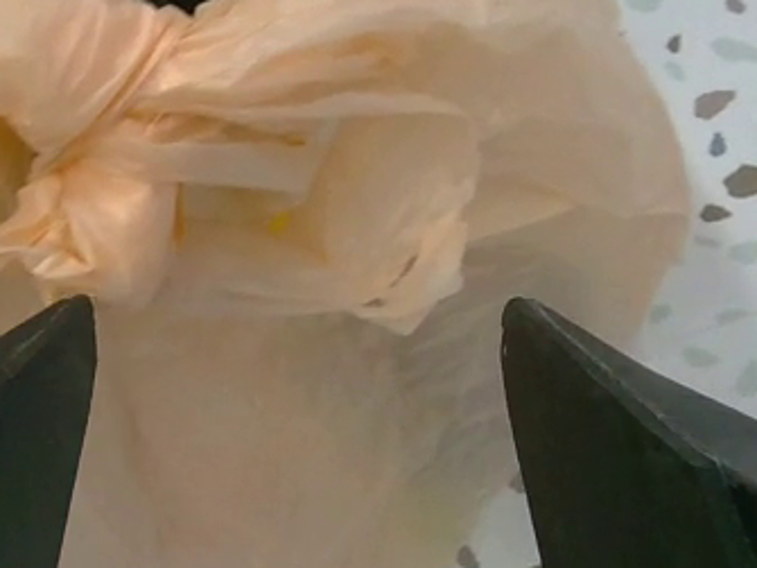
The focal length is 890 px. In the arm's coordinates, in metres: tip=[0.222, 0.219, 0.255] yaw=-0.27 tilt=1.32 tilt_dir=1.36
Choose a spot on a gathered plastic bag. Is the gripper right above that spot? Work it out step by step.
Gathered plastic bag: at (299, 186)
Spot straight below the gripper: (424, 504)
Error right in the image ≈ -0.003 m
Error up in the image ≈ 0.032 m
Image right, in the arm's axes = (cos(yaw), sin(yaw)) = (cos(-0.27), sin(-0.27)) = (0.964, -0.267)
Image up, in the arm's axes = (-sin(yaw), cos(yaw)) = (0.267, 0.964)
Move = error right * image right + error up * image up = -0.003 * (0.964, -0.267) + 0.032 * (0.267, 0.964) = (0.006, 0.032) m
Target = tip + move = (0.222, 0.219) + (0.006, 0.032) = (0.228, 0.251) m
Distance to move = sqrt(0.006^2 + 0.032^2) = 0.033 m
Lined up (within 0.02 m)? 0.033 >= 0.02, so no
